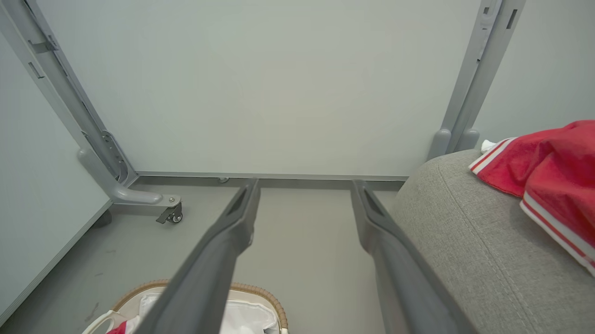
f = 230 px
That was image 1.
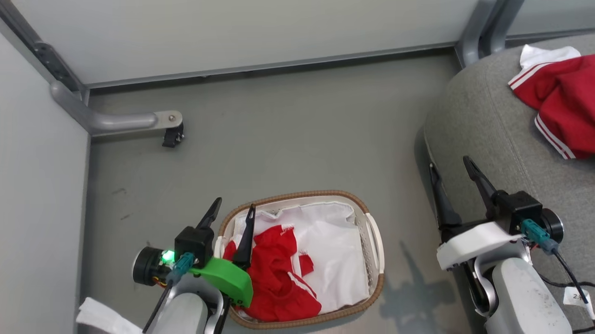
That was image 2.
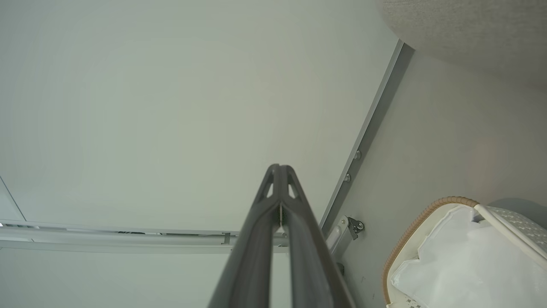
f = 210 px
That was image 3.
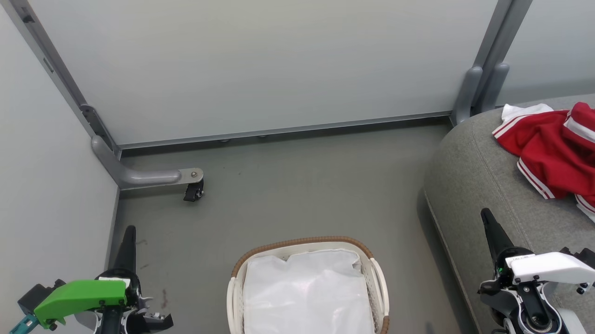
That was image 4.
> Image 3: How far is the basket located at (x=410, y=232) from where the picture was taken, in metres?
I'd estimate 0.401 m.
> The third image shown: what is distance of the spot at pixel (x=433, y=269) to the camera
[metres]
I'd estimate 0.410 m.
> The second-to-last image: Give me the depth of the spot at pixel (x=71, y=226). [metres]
It's roughly 0.740 m from the lens.
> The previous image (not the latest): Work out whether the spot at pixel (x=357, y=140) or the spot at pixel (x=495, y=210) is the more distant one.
The spot at pixel (x=357, y=140) is the more distant one.
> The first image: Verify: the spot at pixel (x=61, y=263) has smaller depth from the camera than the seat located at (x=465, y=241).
no
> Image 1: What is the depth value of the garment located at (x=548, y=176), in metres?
It's about 0.192 m away.
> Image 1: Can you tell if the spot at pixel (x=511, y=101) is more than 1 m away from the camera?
no
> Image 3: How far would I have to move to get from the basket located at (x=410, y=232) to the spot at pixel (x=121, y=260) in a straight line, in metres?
0.818 m or so.
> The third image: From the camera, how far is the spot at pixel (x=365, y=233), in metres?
Depth: 0.745 m.
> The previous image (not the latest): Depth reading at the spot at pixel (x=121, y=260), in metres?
0.651 m or so.
